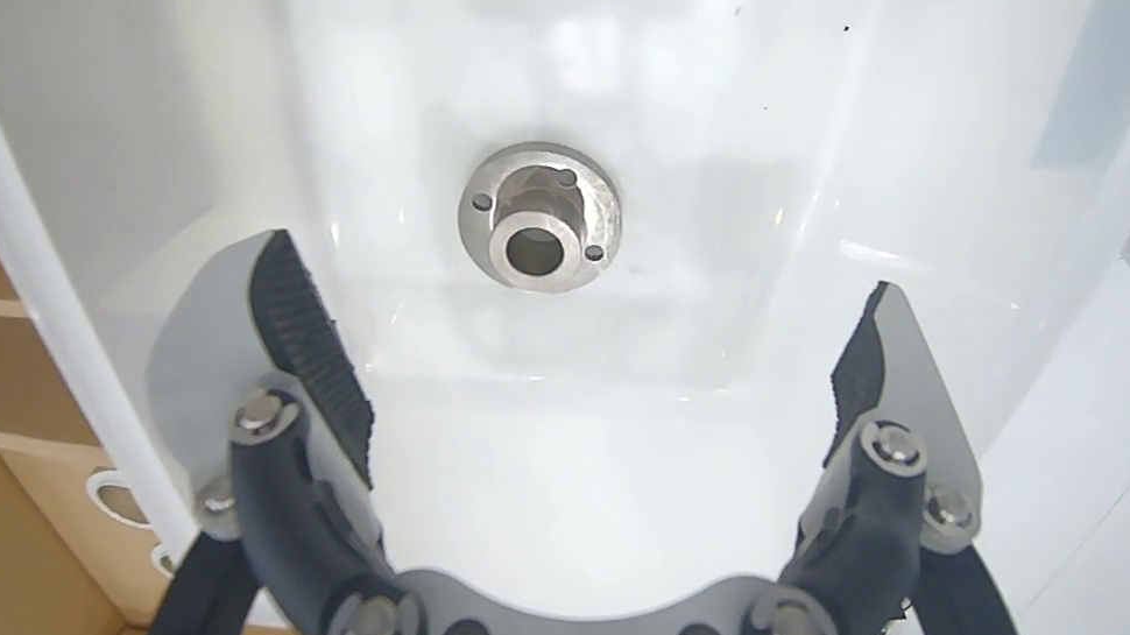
From this photo, how wide is the small metal flanged bushing? (in centimetres) Round it. Number only.
=> 5
Tell me how far into the scene the small metal flanged bushing sits, measured from the camera. (in centimetres) Round it. Number only.
=> 17
